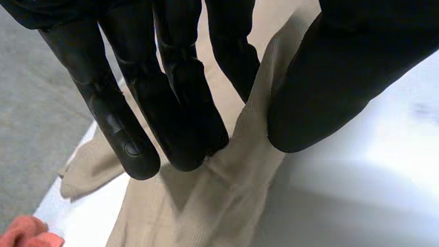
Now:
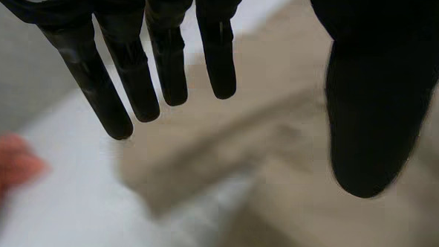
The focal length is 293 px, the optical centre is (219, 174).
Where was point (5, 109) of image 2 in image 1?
[12, 193]
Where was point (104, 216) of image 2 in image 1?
out of view
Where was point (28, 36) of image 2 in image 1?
[9, 114]
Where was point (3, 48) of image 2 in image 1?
out of view
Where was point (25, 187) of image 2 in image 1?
out of view
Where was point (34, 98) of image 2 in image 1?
[36, 172]
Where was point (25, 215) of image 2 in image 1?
out of view
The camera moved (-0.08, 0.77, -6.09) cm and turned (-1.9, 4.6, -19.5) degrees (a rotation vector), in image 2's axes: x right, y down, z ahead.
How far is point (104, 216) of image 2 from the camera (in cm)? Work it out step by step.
Match in image 1: out of view, so can't triangulate
Depth by eye ≈ 32.8 cm
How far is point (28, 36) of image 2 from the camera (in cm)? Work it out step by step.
Match in image 1: (9, 114)
Lens distortion: small
Without the rotation = (9, 114) rotated by (1.9, -4.6, 19.5) degrees = (6, 24)
Parallax in x = 6 - 28 = -22 px
Pixels from centre = 6 - 219 = -213 px
Depth = (focal length * move right - pixels from centre * move ahead) / parallax = (293 * (-0.08) - (-213) * (-6.09)) / (-22) = (-23.44 - 1297.17) / (-22) = -1320.61 / (-22) = 60.0 cm
